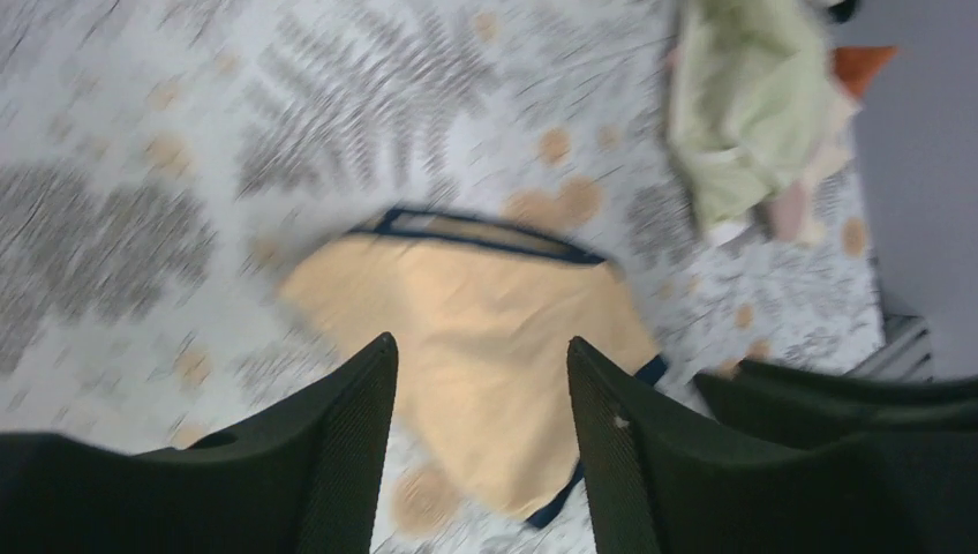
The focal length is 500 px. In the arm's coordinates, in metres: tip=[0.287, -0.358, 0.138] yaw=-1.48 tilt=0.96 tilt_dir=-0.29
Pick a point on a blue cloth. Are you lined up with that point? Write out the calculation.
Blue cloth: at (653, 369)
Spot straight below the gripper: (376, 317)
Gap right in the picture ≈ 0.183 m
Gap up in the picture ≈ -0.041 m
Picture right, in the arm's axes = (cos(yaw), sin(yaw)) = (cos(-1.48), sin(-1.48)) = (0.091, -0.996)
Picture up, in the arm's axes = (-sin(yaw), cos(yaw)) = (0.996, 0.091)
Move = gap right × picture right + gap up × picture up = 0.183 × (0.091, -0.996) + (-0.041) × (0.996, 0.091) = (-0.024, -0.186) m
Goal = tip + move = (0.287, -0.358) + (-0.024, -0.186) = (0.263, -0.544) m
Distance to move = √((-0.024)² + (-0.186)²) = 0.188 m
Lined up (within 0.02 m)? 0.188 ≥ 0.02, so no
